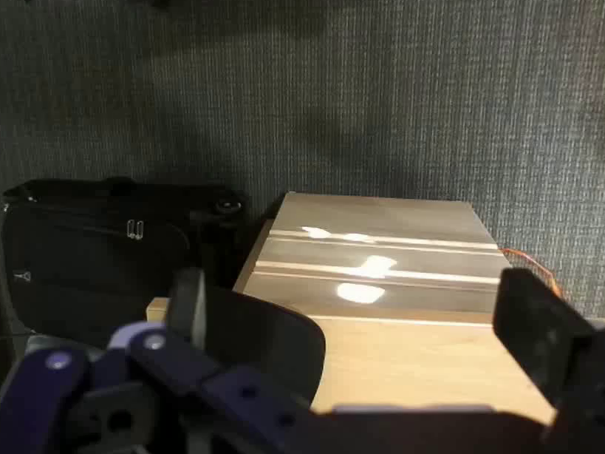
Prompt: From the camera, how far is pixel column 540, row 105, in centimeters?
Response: From where the picture was taken, pixel column 540, row 105 is about 118cm away.

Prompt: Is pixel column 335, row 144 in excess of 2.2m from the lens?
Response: Nope.

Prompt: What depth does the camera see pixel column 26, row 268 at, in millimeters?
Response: The camera sees pixel column 26, row 268 at a depth of 1169mm.

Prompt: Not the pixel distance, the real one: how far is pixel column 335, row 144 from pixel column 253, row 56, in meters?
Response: The distance from pixel column 335, row 144 to pixel column 253, row 56 is 0.26m.

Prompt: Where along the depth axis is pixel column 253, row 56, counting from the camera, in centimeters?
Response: The range from the camera to pixel column 253, row 56 is 118cm.

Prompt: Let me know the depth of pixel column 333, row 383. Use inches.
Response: The camera is separated from pixel column 333, row 383 by 22in.

